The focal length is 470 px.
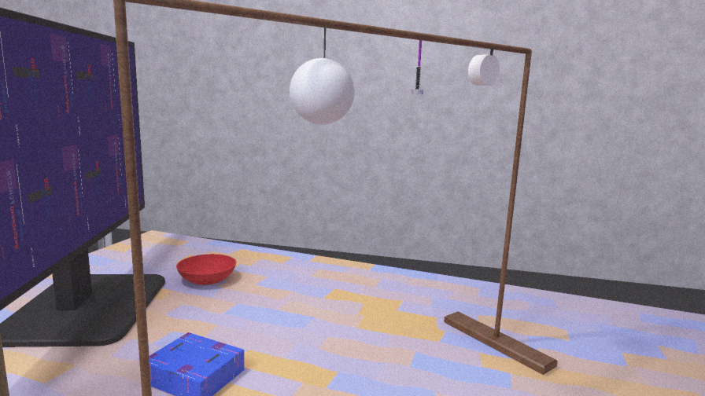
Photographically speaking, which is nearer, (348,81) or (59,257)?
(348,81)

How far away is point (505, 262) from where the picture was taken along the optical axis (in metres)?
0.61

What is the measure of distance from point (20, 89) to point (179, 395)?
1.243 feet

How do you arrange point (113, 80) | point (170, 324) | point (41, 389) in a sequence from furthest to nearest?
point (113, 80), point (170, 324), point (41, 389)

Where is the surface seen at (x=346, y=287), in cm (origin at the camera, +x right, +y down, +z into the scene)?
(-1.0, 15.3, 80.9)

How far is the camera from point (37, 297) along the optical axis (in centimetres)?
70.7

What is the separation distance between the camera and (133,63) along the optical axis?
0.85 meters

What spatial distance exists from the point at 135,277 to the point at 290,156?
263.2 cm

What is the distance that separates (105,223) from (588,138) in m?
2.49

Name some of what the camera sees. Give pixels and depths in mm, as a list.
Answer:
- cap (484, 70): 516 mm
- bowl (206, 266): 849 mm
- ball (322, 91): 370 mm
- monitor (63, 183): 616 mm

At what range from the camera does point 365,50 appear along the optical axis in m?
2.70

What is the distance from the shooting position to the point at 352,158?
2.85 metres

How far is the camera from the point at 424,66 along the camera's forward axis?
2656 mm

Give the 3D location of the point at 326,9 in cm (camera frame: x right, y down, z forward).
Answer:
(-14.6, -108.2, 270.0)

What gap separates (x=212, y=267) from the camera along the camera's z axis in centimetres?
84.9

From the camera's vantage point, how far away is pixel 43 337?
59.8cm

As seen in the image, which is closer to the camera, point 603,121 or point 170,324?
point 170,324

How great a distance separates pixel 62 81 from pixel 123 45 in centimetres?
39.3
